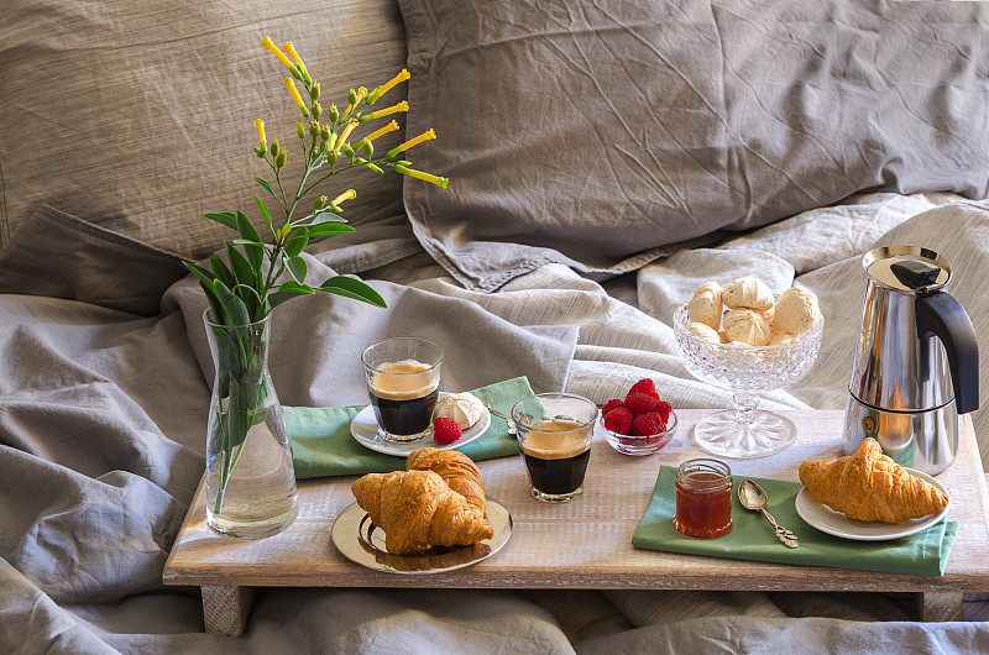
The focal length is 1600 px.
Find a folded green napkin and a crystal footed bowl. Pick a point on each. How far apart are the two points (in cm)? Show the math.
Folded green napkin: at (810, 538), depth ≈ 130.8 cm
Crystal footed bowl: at (746, 388), depth ≈ 144.7 cm
Gap in the image plane ≈ 12.1 cm
Depth gap = 144.7 - 130.8 = 13.9 cm
Total distance = √(gap in the image plane² + depth gap²) = √(12.1² + 13.9²) = 18.4 cm
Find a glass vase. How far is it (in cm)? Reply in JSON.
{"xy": [247, 436], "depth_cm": 133.1}
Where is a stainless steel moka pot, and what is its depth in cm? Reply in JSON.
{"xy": [911, 360], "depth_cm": 136.0}
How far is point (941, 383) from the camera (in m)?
1.366
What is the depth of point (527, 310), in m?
1.834
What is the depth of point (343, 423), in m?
1.512
